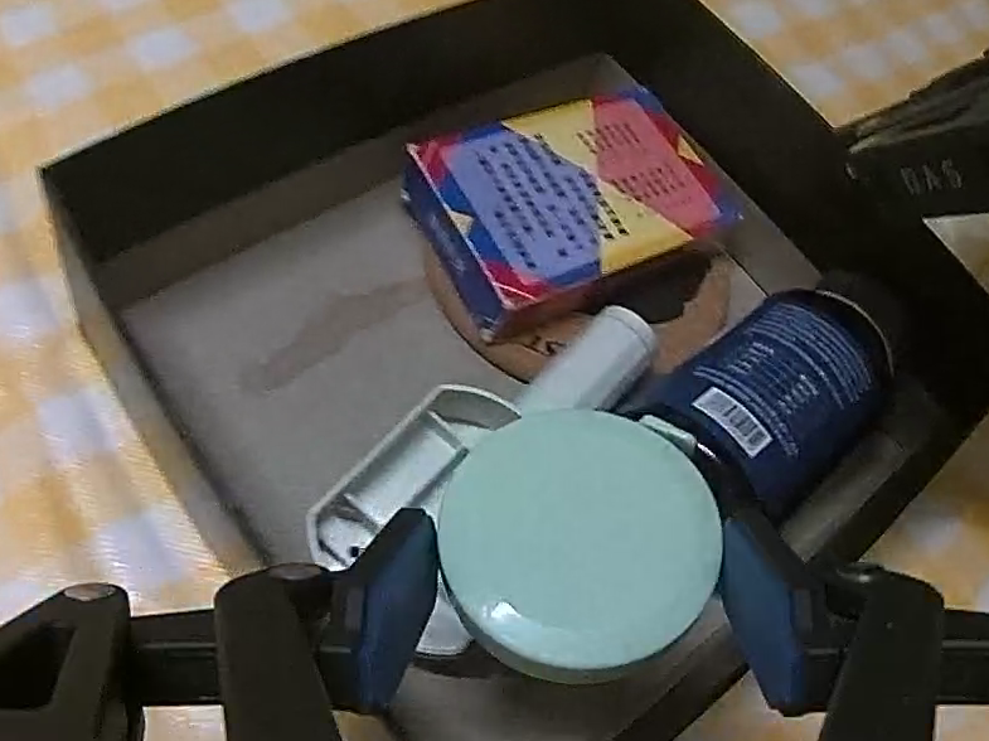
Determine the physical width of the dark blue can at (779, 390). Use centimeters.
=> 4.6 cm
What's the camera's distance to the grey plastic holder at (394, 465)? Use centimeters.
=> 22.8 cm
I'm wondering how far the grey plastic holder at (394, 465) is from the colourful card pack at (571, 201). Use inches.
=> 3.8 in
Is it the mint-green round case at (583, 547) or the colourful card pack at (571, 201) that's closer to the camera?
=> the mint-green round case
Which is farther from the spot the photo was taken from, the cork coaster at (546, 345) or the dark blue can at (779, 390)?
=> the cork coaster
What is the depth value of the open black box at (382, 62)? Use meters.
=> 0.249 m
